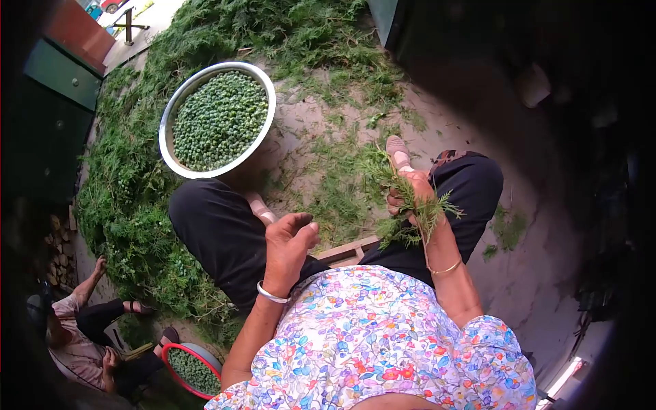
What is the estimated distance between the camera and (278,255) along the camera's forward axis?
28.0cm

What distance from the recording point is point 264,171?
0.763 m

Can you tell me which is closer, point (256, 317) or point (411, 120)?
point (256, 317)

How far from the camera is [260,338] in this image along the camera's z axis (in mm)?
257

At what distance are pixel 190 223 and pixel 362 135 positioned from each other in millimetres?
664

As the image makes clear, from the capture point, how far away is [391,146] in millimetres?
716

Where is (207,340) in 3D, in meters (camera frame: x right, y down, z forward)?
(-0.499, 0.639, 0.674)

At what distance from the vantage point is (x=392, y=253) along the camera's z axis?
399 mm

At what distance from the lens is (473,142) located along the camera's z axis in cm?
76.8

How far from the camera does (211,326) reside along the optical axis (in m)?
0.648

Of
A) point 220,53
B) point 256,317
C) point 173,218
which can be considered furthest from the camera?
point 220,53

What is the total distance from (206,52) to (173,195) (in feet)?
3.174

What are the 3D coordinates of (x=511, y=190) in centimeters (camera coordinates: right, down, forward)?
(96.8, -3.0, 72.0)

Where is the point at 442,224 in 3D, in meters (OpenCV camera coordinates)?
(0.198, 0.045, 0.292)

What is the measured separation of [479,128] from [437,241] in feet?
2.950

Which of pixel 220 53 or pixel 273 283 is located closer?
pixel 273 283

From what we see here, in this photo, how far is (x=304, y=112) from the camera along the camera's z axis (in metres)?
0.768

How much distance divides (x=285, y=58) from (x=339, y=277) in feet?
2.770

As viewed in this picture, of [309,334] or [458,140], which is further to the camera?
[458,140]

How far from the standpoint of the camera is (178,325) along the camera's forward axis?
0.701m

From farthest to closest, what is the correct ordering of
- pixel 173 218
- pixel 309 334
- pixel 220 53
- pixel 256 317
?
pixel 220 53
pixel 173 218
pixel 256 317
pixel 309 334

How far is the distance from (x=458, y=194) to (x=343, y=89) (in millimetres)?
637

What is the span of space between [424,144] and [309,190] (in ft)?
1.671
